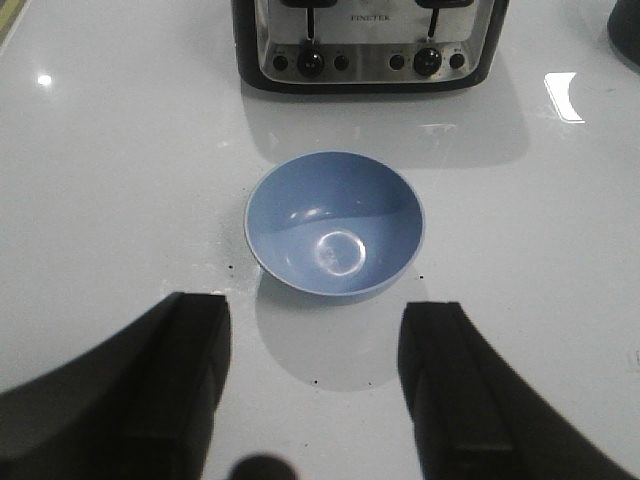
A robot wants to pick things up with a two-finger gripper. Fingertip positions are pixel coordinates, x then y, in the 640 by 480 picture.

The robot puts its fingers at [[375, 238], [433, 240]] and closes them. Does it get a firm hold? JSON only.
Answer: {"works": true}

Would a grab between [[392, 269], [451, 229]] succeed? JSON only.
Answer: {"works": false, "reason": "slips"}

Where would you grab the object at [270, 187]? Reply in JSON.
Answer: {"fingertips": [[223, 251], [284, 243]]}

